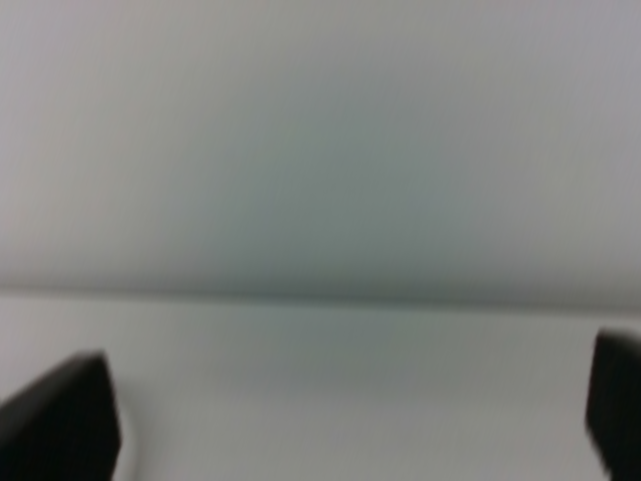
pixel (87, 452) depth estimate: 109 millimetres
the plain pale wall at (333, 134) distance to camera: 600 millimetres
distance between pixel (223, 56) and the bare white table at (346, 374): 317 millimetres
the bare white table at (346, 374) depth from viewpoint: 572 millimetres
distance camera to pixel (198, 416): 533 millimetres
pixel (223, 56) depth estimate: 559 millimetres
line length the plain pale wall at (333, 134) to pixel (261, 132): 72 millimetres
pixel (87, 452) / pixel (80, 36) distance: 527 millimetres
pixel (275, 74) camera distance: 566 millimetres
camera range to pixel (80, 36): 554 millimetres
